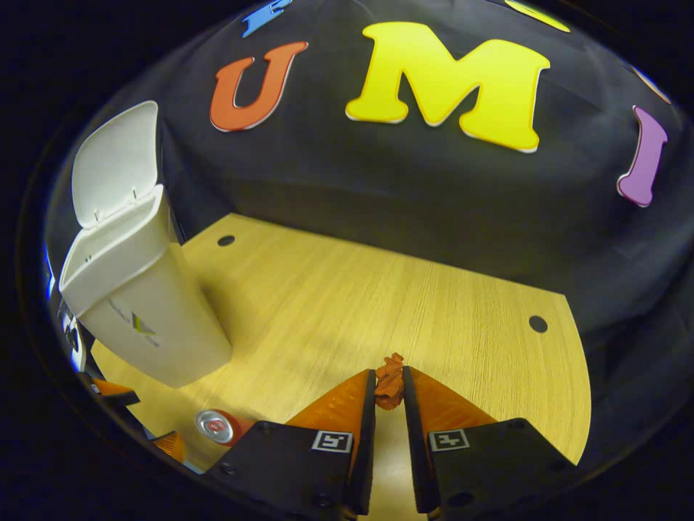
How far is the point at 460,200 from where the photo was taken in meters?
0.41

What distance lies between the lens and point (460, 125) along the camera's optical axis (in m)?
0.31

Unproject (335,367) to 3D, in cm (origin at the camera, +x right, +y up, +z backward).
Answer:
(-2.4, -18.9, -33.1)

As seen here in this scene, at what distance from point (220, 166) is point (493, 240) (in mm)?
787

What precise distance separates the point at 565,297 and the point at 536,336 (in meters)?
0.24

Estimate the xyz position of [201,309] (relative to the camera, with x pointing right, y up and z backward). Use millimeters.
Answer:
(-211, -73, -275)

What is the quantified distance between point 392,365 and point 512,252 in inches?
18.35

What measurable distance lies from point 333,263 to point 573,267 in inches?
23.92

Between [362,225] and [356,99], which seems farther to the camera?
[362,225]

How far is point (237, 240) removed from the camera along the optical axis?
2.062 ft

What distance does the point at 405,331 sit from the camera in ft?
1.27

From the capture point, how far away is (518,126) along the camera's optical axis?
9.90 inches

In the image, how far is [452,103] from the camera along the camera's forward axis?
284 mm

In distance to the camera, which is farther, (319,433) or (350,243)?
(350,243)

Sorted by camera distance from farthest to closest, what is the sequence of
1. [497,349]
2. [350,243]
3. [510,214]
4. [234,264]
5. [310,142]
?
[350,243] → [234,264] → [310,142] → [510,214] → [497,349]

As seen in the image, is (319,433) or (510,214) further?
(510,214)

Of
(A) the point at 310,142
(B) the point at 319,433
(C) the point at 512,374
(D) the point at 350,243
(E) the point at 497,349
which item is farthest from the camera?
(D) the point at 350,243

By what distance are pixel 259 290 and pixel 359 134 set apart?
0.41 metres

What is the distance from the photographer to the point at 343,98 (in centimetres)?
35.2

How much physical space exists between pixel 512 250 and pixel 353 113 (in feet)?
1.57

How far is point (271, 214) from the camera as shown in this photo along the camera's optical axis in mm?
650

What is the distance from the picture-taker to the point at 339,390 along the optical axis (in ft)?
0.37

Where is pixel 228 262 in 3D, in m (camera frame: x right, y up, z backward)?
(-0.310, -0.002, -0.544)
